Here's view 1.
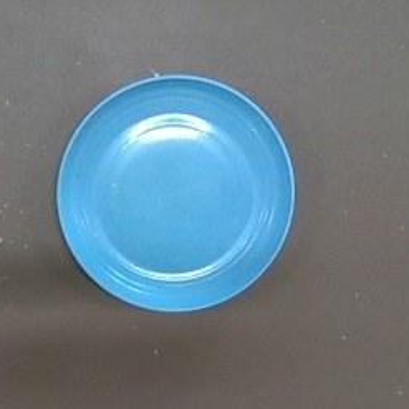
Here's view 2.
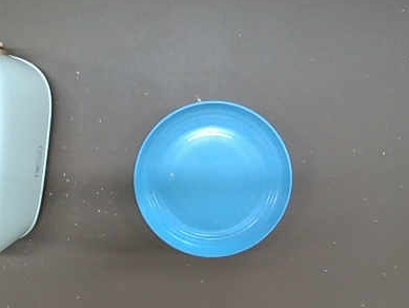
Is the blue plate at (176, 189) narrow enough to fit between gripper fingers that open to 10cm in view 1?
nope
